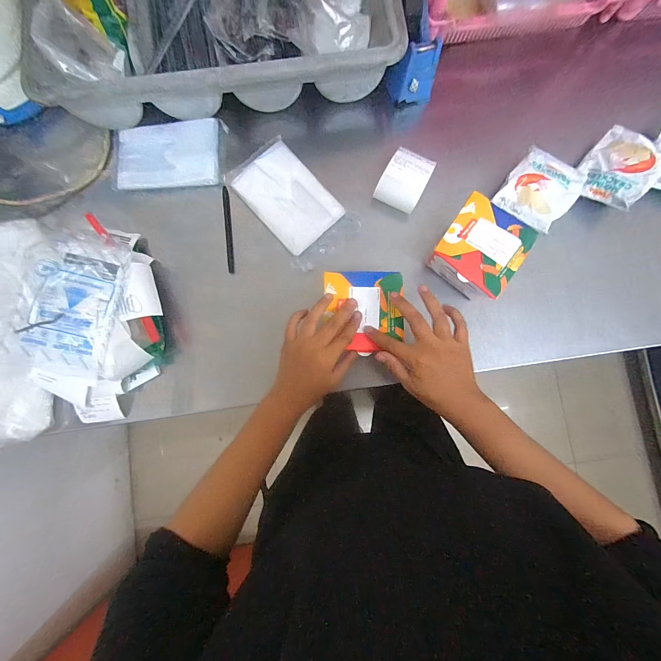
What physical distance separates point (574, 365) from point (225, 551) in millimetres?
1473

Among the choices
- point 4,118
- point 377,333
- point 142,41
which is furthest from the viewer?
point 4,118

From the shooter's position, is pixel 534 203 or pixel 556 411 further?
pixel 556 411

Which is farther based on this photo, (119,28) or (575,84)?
(575,84)

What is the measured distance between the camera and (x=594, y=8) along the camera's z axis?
1.451 ft

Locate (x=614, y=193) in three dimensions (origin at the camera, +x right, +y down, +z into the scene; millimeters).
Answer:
(396, -190, 425)

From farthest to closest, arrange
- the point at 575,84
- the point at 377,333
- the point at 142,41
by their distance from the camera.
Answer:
the point at 575,84, the point at 142,41, the point at 377,333

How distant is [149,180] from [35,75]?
0.511ft

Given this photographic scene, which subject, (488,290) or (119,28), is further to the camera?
(119,28)

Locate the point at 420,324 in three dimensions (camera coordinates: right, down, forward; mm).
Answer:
(104, -7, 350)

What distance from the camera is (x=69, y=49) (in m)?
0.394

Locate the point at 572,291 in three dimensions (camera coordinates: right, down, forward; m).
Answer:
(0.362, -0.058, 0.457)

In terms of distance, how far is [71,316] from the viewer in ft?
1.242

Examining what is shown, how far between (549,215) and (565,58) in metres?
0.337

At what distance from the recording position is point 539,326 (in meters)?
0.446

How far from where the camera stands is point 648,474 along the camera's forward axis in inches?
46.60

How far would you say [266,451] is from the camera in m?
0.354

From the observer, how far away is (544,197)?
0.423m

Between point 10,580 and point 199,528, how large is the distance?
0.905m

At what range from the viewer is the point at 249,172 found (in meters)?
0.457

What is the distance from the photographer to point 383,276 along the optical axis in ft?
1.287

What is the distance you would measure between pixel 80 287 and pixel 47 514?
88.0cm

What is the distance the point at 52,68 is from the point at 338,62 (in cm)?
35.9
